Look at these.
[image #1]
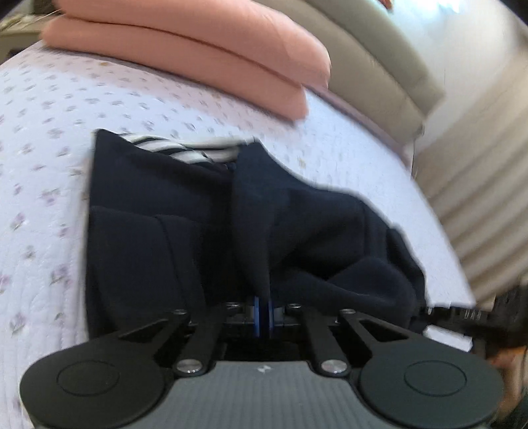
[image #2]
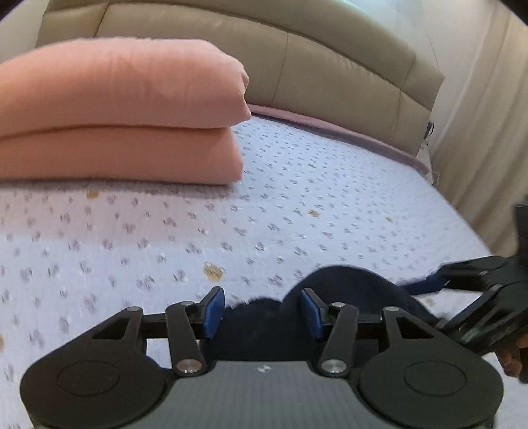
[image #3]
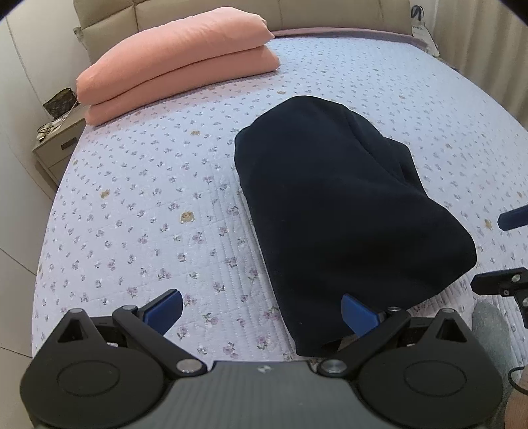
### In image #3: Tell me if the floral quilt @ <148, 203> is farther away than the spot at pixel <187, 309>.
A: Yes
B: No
A

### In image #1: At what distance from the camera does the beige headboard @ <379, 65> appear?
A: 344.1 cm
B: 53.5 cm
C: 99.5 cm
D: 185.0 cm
C

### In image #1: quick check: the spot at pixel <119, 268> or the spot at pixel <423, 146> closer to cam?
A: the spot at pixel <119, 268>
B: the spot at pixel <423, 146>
A

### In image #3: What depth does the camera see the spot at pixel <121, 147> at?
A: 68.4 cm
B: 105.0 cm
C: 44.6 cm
C

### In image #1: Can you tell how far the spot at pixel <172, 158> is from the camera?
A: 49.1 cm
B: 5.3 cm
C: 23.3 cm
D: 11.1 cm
C

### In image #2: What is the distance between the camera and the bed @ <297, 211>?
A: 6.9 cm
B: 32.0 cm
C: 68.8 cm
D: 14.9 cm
B

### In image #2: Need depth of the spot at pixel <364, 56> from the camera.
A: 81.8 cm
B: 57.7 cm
A

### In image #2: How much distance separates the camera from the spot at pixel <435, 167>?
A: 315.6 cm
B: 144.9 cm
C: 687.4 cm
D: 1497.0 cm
B

